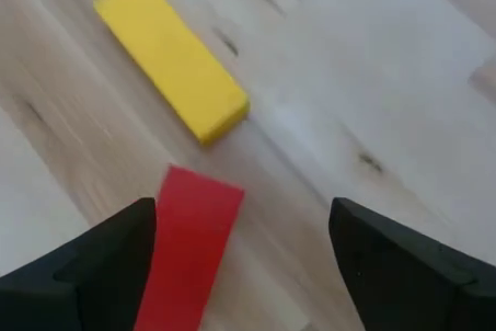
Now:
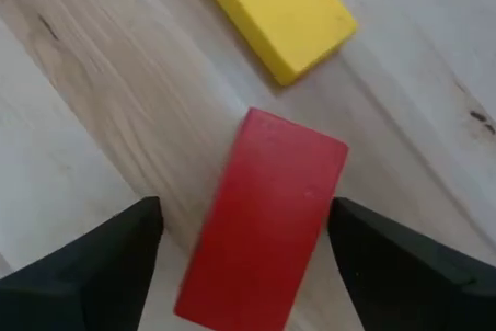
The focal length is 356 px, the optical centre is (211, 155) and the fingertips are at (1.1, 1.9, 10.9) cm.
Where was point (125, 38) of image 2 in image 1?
[87, 116]
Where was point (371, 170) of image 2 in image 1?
[282, 206]
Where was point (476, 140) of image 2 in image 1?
[366, 178]
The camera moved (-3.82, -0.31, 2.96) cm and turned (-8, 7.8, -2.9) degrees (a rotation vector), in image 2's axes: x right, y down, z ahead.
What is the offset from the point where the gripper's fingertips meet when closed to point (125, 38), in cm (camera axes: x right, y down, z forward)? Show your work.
In image 1: (87, 116)
Lens distortion: small
Corrected for the turn = (87, 116) rotated by (8, -7.8, 2.9) degrees = (29, 52)
Shift in x = 29 - 125 = -96 px
Pixels from centre = 29 - 211 = -182 px
Depth = (focal length · move right - pixels from centre · move ahead) / shift = (356 · (-3.82) - (-182) · 2.96) / (-96) = (-1359.92 - (-538.72)) / (-96) = -821.2 / (-96) = 8.6 cm
Right of the camera = (x - centre x) · depth / focal length = (125 - 211) · 8.6 / 356 = -2.1 cm
Down from the camera = (y - centre y) · depth / focal length = (38 - 155) · 8.6 / 356 = -2.8 cm
Offset = (right, down, depth) - fingertips = (-2.1, -2.8, 8.6) - (1.1, 1.9, 10.9) = (-3.2, -4.7, -2.3) cm
Between the fingers? no
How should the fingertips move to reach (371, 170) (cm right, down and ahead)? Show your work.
In image 1: (282, 206)
Lens distortion: small
Corrected for the turn = (282, 206) rotated by (8, -7.8, 2.9) degrees = (231, 158)
Shift in x = 231 - 371 = -140 px
Pixels from centre = 231 - 211 = 20 px
Depth = (focal length · move right - pixels from centre · move ahead) / shift = (356 · (-3.82) - 20 · 2.96) / (-140) = (-1359.92 - 59.2) / (-140) = -1419.12 / (-140) = 10.1 cm
Right of the camera = (x - centre x) · depth / focal length = (371 - 211) · 10.1 / 356 = 4.5 cm
Down from the camera = (y - centre y) · depth / focal length = (170 - 155) · 10.1 / 356 = 0.4 cm
Offset = (right, down, depth) - fingertips = (4.5, 0.4, 10.1) - (1.1, 1.9, 10.9) = (3.4, -1.5, -0.8) cm
Between the fingers? maybe
